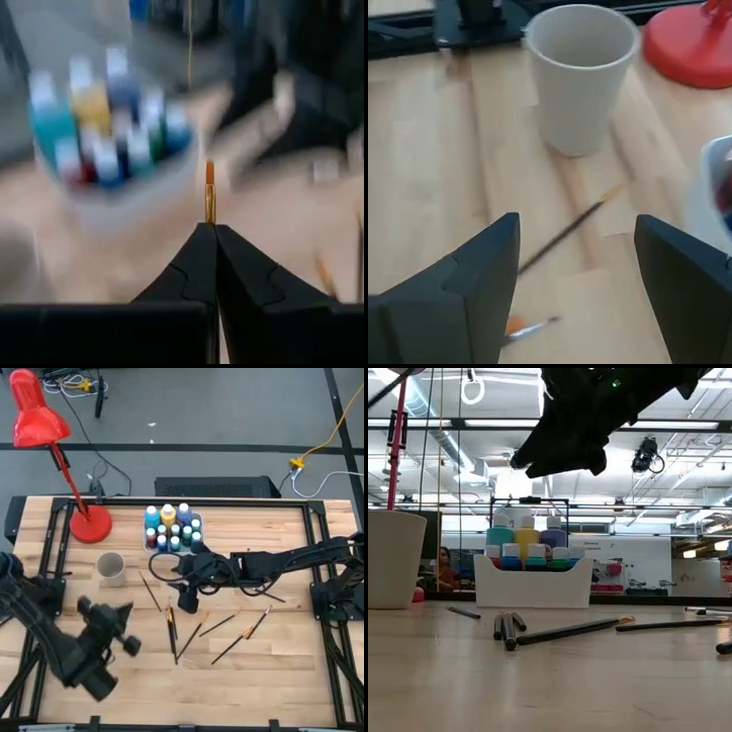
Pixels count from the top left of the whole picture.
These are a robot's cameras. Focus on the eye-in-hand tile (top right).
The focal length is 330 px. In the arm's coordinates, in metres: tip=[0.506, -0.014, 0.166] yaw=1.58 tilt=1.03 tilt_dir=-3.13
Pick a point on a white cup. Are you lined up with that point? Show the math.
White cup: at (577, 75)
Going straight down, the gripper lands at: (568, 349)
Gap right in the picture ≈ 0.007 m
Gap up in the picture ≈ 0.159 m
Picture right, in the arm's axes = (cos(yaw), sin(yaw)) = (cos(1.58), sin(1.58)) = (-0.009, 1.000)
Picture up, in the arm's axes = (-sin(yaw), cos(yaw)) = (-1.000, -0.009)
Move = gap right * picture right + gap up * picture up = 0.007 * (-0.009, 1.000) + 0.159 * (-1.000, -0.009) = (-0.159, 0.006) m
Target = tip + move = (0.506, -0.014) + (-0.159, 0.006) = (0.347, -0.008) m
Distance to move = sqrt((-0.159)^2 + 0.006^2) = 0.159 m
Lined up (within 0.02 m)? 0.159 >= 0.02, so no
